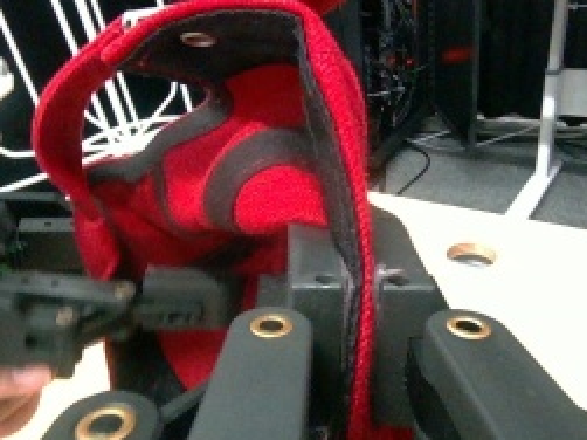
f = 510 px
[request] Tell which is farther away: point (501, 85) or point (45, 265). Format: JSON
[reply] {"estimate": "point (501, 85)"}
[request] Point (522, 3) from point (45, 265), distance? Answer in mm. Format: JSON
[reply] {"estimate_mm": 2140}
[request] Compare point (171, 305) with point (501, 76): which one is closer to the camera? Format: JSON
[reply] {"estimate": "point (171, 305)"}
[request] Depth reading at point (83, 310)? Answer in mm. Format: JSON
[reply] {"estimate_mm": 166}
[request] What's the distance from my viewpoint to point (522, 3)? Answer in mm. Format: JSON
[reply] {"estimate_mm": 1924}
